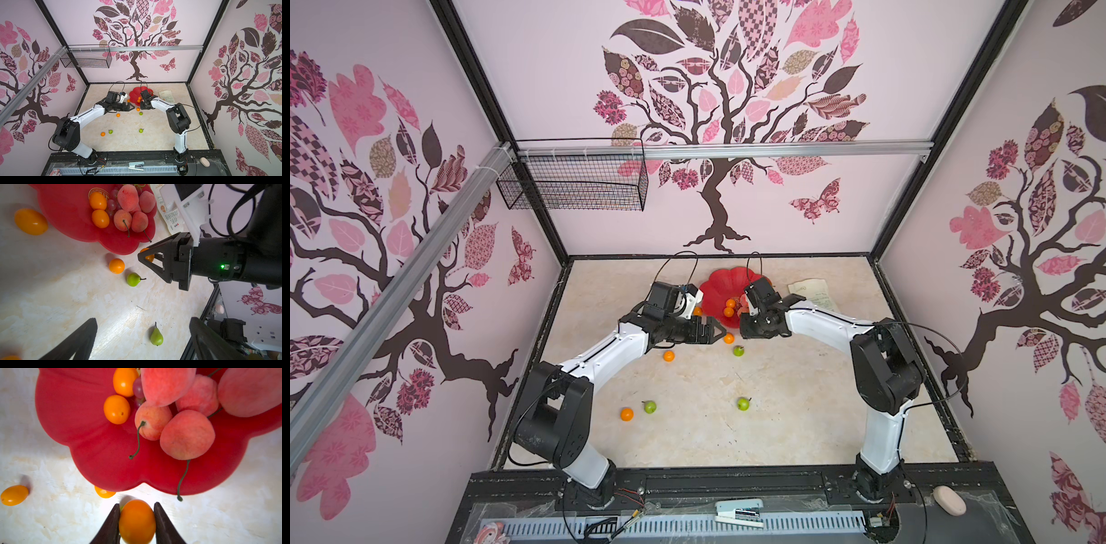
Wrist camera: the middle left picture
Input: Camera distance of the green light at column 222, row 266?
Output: 0.129 metres
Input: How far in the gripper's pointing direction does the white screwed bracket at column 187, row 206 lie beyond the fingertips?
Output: 0.095 metres
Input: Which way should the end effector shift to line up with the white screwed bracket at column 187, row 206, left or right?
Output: Right
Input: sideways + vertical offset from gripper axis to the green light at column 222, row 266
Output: Right by 0.106 metres, then up by 0.031 metres
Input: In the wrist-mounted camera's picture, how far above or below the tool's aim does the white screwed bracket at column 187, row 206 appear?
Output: Up by 0.097 metres
